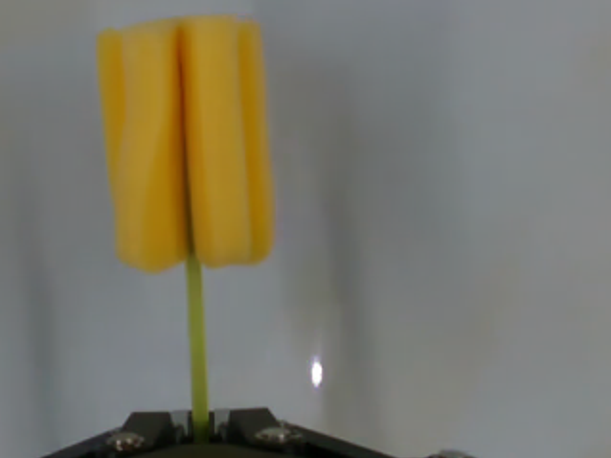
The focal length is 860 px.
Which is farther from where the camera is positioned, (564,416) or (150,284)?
(564,416)

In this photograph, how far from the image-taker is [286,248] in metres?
0.32

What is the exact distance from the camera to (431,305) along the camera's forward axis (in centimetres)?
33.2

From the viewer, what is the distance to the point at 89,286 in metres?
0.32

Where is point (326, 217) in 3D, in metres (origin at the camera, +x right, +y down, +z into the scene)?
(0.008, -0.004, 0.324)

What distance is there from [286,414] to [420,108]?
0.410 feet

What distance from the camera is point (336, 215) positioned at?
0.33 m

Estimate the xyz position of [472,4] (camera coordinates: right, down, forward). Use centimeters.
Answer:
(6.0, -8.2, 32.2)

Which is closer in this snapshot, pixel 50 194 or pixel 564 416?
pixel 50 194

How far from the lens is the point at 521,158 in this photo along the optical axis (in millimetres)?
330

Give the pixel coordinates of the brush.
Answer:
(184,144)

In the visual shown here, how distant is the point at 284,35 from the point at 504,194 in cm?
10.0

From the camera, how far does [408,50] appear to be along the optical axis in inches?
12.65

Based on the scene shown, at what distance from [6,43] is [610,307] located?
244 mm

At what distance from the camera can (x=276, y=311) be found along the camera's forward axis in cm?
32.6

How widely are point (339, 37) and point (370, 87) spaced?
0.070 feet

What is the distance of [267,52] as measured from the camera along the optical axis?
0.32 metres
